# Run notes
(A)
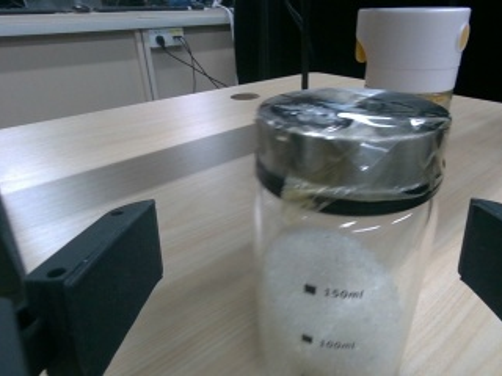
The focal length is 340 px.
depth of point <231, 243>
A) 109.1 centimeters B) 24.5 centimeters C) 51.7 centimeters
B
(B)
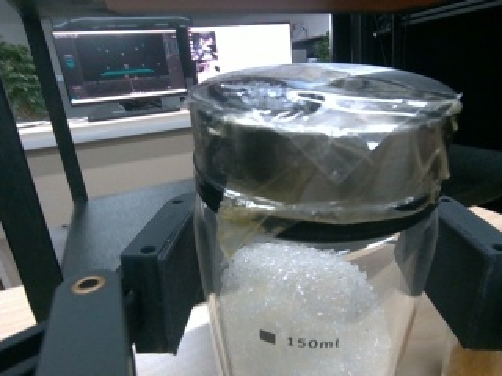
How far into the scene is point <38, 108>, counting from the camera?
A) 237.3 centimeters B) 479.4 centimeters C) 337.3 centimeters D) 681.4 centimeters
C
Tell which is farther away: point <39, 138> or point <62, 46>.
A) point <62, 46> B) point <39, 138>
A
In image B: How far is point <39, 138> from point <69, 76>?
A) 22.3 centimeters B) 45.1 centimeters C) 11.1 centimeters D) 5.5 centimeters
B
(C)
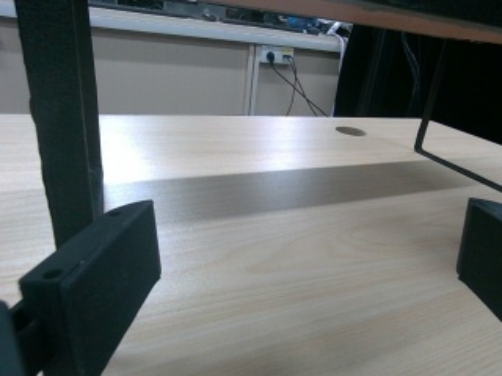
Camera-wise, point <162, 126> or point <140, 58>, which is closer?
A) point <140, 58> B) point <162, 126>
B
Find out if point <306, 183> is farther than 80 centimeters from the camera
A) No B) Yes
A
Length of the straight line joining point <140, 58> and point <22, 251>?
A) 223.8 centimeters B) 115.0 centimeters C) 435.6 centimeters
B
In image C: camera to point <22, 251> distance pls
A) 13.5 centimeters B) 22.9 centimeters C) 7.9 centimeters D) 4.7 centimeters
B
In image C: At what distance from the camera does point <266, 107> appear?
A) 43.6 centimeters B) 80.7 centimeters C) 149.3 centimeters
C
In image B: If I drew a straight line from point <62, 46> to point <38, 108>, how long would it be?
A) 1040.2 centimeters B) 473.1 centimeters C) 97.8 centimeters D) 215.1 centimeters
D
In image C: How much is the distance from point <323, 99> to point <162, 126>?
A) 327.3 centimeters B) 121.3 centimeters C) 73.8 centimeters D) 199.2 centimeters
B
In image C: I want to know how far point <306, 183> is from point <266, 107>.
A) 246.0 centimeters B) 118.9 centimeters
B
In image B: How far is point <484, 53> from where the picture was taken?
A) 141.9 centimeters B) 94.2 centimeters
B
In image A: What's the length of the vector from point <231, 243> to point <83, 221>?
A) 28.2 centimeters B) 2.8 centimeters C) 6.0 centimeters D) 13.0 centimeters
D
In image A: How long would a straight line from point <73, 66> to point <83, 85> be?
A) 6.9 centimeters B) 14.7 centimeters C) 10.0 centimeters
A
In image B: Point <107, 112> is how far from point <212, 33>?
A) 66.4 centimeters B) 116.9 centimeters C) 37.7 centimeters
A
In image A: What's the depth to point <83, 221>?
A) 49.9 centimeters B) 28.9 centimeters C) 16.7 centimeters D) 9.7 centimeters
B
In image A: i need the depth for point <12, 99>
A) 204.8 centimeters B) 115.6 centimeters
B
